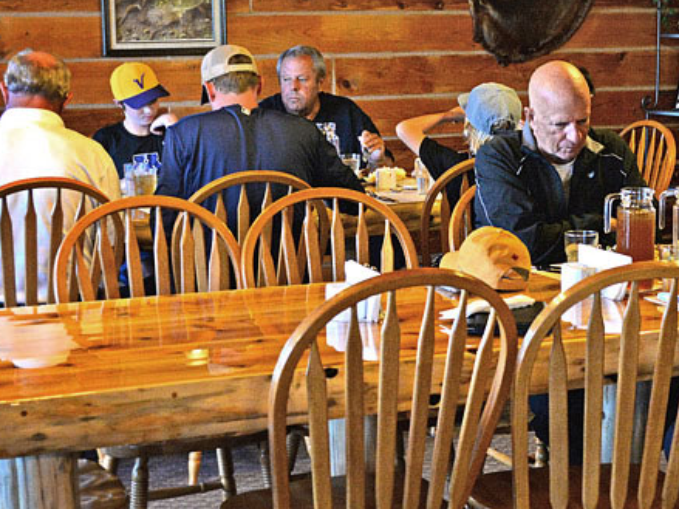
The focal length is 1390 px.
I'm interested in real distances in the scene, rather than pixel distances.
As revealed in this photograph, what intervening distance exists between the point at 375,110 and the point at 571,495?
4054 millimetres

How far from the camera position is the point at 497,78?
6818 millimetres

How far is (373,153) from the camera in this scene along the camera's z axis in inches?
217

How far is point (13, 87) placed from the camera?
4.14 m

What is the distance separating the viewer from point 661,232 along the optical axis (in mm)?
4349

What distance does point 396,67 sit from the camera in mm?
6616

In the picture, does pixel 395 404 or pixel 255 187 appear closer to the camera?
pixel 395 404

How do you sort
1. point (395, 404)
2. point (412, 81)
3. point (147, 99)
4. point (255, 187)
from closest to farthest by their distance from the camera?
point (395, 404) < point (255, 187) < point (147, 99) < point (412, 81)

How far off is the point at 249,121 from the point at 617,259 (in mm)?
1673

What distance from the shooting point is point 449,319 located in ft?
9.06

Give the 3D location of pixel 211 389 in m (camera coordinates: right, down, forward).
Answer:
(-0.22, 0.23, 2.40)

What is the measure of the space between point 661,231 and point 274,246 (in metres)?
1.33

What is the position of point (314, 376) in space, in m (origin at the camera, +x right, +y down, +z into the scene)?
(-0.04, 0.20, 2.31)

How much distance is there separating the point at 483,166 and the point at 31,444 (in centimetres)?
178

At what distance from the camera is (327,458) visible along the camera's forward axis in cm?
232

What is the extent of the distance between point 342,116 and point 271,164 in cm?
162

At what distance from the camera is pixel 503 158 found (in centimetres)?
374

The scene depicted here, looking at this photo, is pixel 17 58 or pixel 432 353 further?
pixel 17 58

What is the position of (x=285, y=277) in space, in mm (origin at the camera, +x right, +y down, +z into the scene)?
(-139, 60, 3632)

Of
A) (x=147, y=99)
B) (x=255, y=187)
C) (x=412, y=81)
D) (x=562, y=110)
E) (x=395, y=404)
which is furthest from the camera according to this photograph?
(x=412, y=81)

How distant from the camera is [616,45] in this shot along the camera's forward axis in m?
6.97

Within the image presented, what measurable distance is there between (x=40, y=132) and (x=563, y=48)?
355 cm

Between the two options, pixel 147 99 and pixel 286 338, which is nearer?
pixel 286 338
